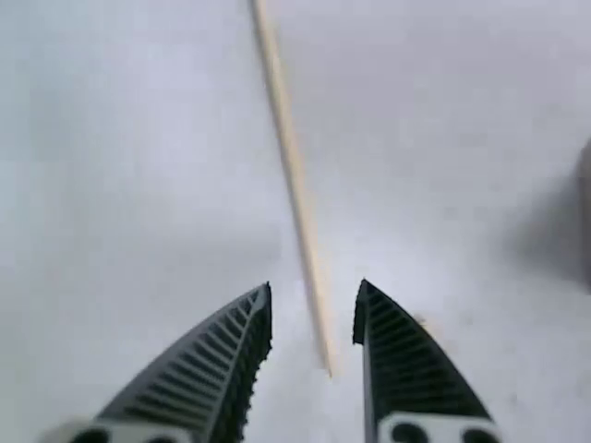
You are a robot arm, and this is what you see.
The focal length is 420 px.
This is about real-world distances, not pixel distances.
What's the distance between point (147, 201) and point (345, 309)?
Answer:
9.2 centimeters
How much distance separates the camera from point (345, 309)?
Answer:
16.1 centimeters
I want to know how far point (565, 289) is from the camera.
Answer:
14.9 centimeters
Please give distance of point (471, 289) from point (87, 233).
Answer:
15.6 centimeters
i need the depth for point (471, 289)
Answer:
15.4 centimeters
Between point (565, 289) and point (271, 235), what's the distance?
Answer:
10.9 centimeters
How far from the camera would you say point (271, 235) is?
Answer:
16.6 centimeters
